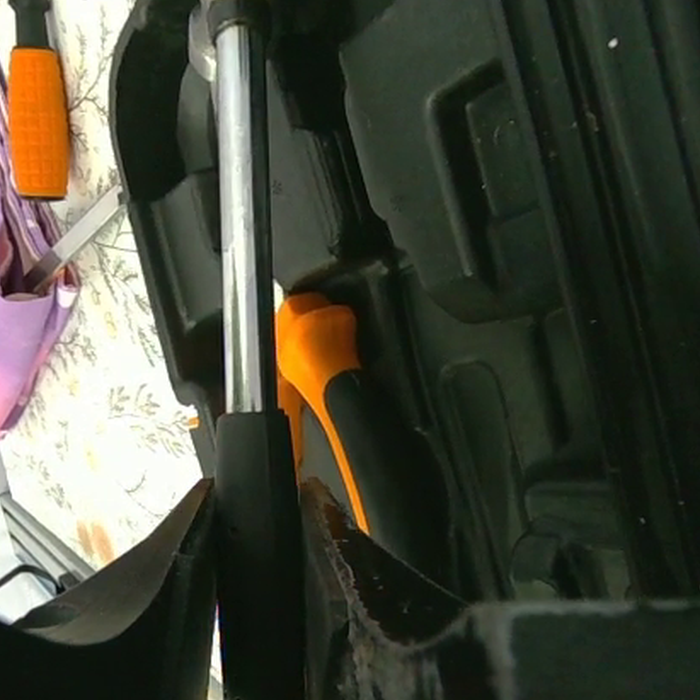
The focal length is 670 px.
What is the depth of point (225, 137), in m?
0.132
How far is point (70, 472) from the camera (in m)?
0.460
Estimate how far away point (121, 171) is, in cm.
20.5
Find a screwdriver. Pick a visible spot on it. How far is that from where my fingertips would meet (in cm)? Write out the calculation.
Where the fingertips would meet: at (260, 494), depth ≈ 14.9 cm
Screwdriver: at (36, 97), depth ≈ 29.2 cm
Forward = object depth − fingertip depth = 29.2 − 14.9 = 14.3 cm
Right of the fingertips ≈ -9.9 cm
Down from the fingertips ≈ -15.7 cm
Distance = √(forward² + right² + down²) = √(14.3² + (-9.9)² + (-15.7)²) = 23.4 cm
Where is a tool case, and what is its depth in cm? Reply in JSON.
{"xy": [542, 189], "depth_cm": 9.6}
